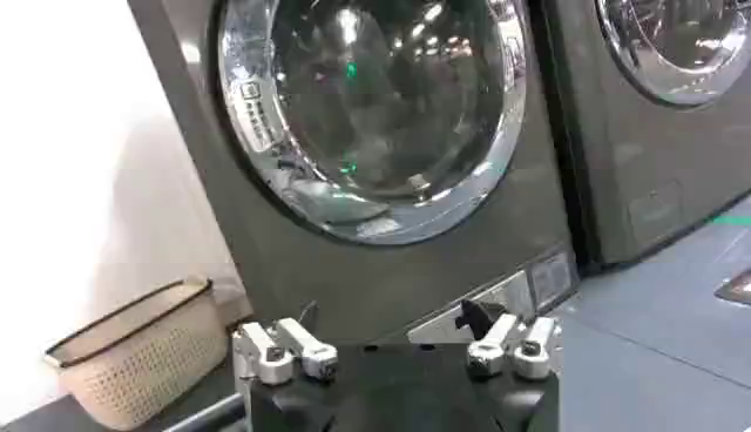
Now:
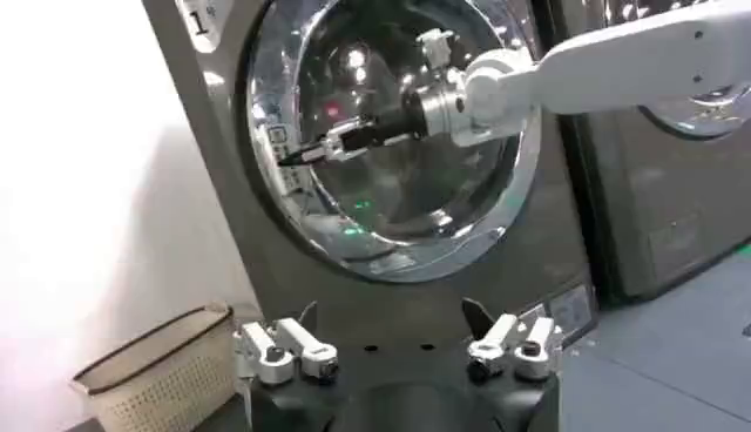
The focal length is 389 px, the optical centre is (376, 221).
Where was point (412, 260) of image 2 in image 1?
[398, 223]
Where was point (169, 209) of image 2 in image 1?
[144, 181]
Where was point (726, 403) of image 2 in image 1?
[696, 362]
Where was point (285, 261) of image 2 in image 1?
[263, 225]
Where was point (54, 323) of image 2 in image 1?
[24, 298]
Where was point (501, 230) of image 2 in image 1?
[483, 195]
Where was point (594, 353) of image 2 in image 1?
[575, 319]
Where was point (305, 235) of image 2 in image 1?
[286, 200]
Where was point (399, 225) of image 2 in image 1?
[381, 191]
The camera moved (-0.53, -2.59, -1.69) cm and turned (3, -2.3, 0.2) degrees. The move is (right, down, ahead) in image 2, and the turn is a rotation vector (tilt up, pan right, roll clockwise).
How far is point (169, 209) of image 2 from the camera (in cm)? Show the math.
Same point in image 1: (144, 181)
Lens distortion: small
With the camera's turn undone = (144, 181) rotated by (-3, 2.3, -0.2) degrees = (165, 203)
Shift in y = 203 - 209 = -6 px, too small to triangulate
Estimated depth ≈ 158.5 cm
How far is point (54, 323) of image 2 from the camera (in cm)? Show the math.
Same point in image 1: (24, 298)
Lens distortion: small
With the camera's turn undone = (24, 298) rotated by (-3, 2.3, -0.2) degrees = (48, 318)
Shift in x = 48 - 54 = -6 px, too small to triangulate
Estimated depth ≈ 132.6 cm
